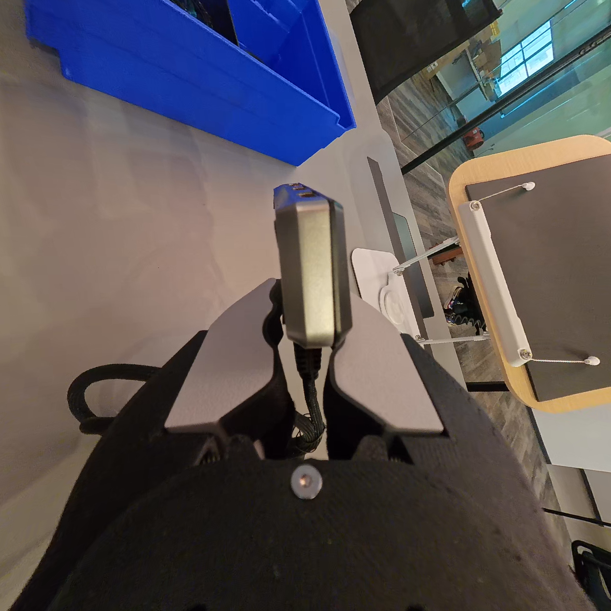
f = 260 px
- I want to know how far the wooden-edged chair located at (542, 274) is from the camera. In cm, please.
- Approximately 32.3 cm
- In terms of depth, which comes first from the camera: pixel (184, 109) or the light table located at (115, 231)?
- The light table located at (115, 231)
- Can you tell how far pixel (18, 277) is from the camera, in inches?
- Approximately 6.5 in
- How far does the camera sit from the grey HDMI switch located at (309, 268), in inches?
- Approximately 2.4 in
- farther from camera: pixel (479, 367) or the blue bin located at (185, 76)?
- Pixel (479, 367)
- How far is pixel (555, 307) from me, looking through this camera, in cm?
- Approximately 31.7 cm
